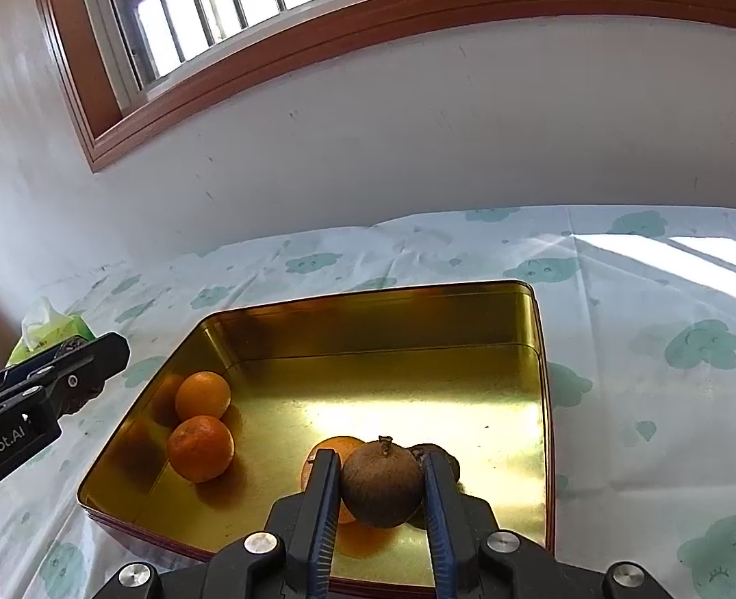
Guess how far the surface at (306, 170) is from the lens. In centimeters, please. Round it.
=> 65
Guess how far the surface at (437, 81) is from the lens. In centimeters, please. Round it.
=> 50
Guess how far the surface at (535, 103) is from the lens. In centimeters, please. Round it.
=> 47
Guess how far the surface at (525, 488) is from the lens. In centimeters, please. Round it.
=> 17
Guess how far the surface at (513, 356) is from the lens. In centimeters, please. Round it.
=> 25
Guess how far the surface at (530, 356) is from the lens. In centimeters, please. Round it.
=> 24
